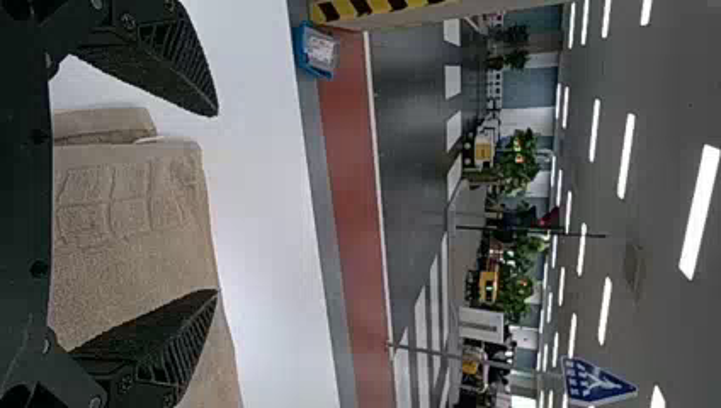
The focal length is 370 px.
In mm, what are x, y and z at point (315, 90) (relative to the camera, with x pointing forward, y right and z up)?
(2150, -264, 653)

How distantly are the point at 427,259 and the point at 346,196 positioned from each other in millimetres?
3084

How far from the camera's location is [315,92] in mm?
2151

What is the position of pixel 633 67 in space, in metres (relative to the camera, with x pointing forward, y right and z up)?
(5.359, 4.013, 1.995)

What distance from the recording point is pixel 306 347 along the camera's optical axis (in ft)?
1.770

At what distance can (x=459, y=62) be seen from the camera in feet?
25.713

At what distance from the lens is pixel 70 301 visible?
24.3cm

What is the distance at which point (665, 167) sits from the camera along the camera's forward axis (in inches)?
161.67

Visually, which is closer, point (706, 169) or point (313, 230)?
point (313, 230)

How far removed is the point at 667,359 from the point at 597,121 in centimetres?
503.3

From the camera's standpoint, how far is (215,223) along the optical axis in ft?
1.216

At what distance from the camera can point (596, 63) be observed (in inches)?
302.95

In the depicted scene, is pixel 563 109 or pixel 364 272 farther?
pixel 563 109

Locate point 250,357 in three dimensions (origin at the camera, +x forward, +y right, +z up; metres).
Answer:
(0.426, -0.128, -0.181)

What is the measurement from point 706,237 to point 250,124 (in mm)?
4228

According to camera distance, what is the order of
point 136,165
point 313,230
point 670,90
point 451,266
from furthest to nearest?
point 451,266, point 670,90, point 313,230, point 136,165

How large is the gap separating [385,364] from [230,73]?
365.0cm

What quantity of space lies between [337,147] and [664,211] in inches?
155.10

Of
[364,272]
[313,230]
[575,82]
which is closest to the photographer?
[313,230]

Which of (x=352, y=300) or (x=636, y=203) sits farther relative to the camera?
(x=636, y=203)

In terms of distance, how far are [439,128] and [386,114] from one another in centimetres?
272.0

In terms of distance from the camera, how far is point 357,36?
8.867 feet

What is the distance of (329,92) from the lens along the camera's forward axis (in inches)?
90.81
